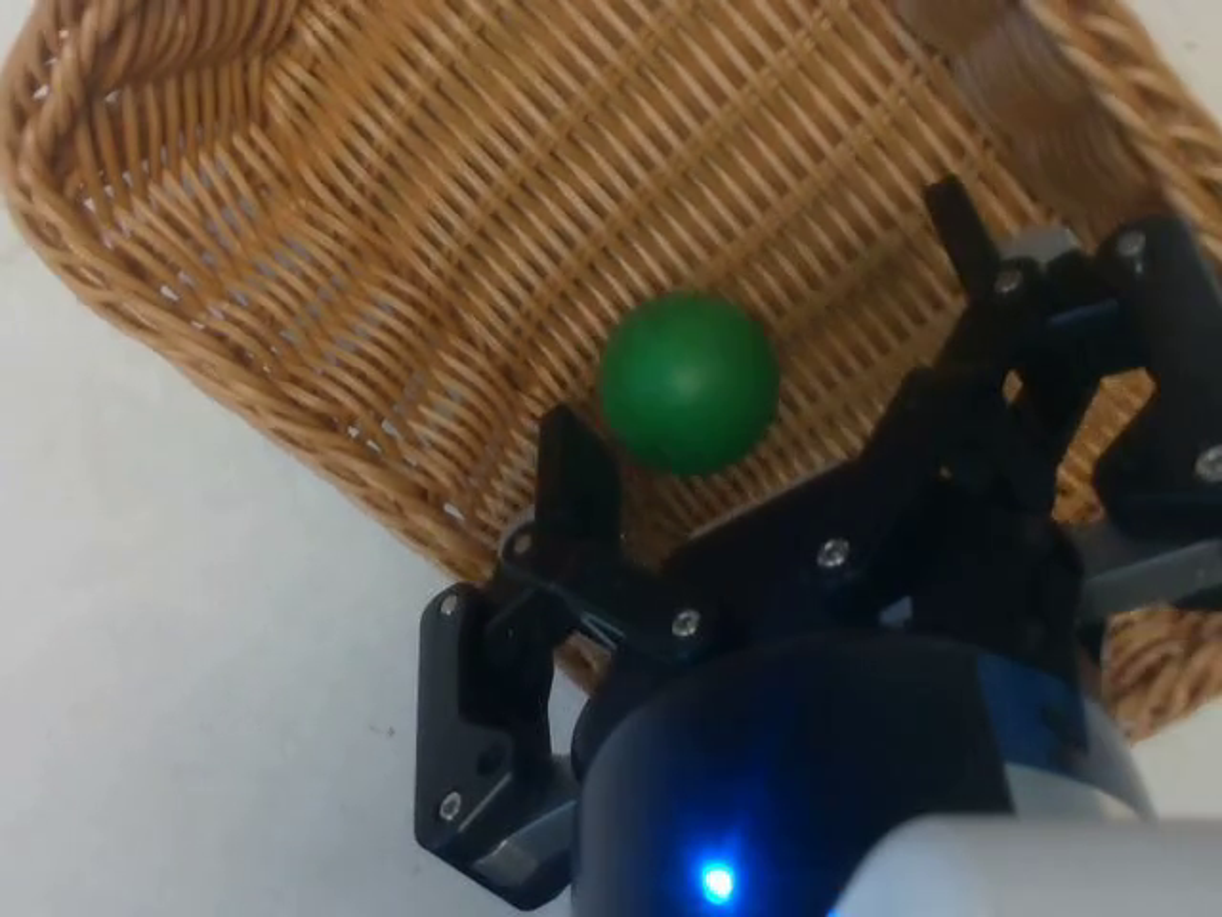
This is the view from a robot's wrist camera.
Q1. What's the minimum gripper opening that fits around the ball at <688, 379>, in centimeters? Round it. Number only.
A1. 4

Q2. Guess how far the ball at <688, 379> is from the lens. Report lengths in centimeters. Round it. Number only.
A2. 27

